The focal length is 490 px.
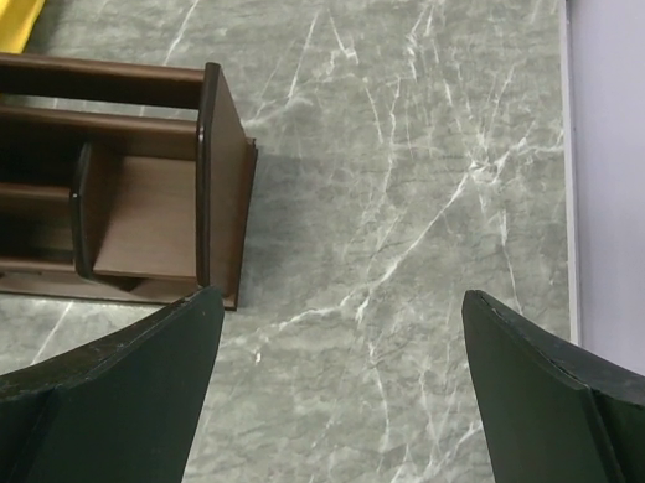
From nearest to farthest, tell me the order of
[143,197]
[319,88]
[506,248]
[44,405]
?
[44,405] → [143,197] → [506,248] → [319,88]

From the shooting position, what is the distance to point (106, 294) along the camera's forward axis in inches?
15.56

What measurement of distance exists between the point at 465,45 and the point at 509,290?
237mm

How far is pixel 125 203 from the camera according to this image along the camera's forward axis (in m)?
0.33

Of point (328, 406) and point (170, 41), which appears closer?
point (328, 406)

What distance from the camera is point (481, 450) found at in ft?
1.24

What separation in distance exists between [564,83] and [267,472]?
439 mm

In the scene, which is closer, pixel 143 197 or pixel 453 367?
pixel 143 197

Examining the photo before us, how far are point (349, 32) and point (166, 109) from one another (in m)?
0.18

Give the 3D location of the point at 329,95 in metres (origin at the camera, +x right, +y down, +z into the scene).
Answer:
(0.007, -0.133, 0.444)

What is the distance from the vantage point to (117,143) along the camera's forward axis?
1.041ft

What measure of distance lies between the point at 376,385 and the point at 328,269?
10.2 cm

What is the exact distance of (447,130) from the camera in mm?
438

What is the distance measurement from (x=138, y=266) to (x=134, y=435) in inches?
9.48

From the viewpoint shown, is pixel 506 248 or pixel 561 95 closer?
pixel 506 248

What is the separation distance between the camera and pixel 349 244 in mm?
415

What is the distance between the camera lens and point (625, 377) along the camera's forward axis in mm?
78

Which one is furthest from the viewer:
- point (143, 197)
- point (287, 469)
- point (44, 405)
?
point (287, 469)

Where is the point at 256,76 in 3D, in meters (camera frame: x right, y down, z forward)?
(-0.060, -0.151, 0.448)

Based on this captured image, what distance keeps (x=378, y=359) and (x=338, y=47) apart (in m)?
0.29

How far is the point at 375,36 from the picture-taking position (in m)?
0.46

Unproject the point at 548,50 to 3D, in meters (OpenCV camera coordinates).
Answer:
(0.220, -0.187, 0.457)

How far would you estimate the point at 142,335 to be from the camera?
10.5 centimetres
